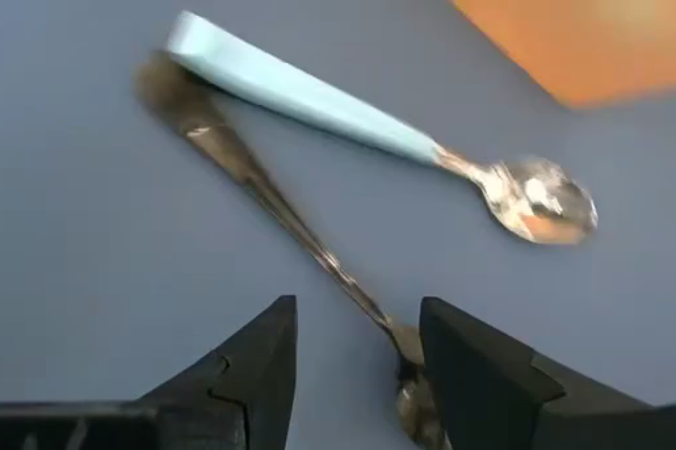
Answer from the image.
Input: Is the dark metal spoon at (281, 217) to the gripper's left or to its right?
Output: Left, I think.
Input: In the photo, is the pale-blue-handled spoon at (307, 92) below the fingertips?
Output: No.
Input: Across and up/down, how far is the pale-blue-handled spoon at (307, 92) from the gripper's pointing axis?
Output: To line the gripper up with the pale-blue-handled spoon at (307, 92) in its own frame, it should move 1.5 cm left and 5.3 cm up.
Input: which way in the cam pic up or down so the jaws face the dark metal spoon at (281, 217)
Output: Head up to aim at the dark metal spoon at (281, 217).
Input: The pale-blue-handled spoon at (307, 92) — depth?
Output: About 13.1 cm from the camera.
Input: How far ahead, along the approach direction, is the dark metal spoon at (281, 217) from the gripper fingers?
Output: I'd say 3.0 cm.
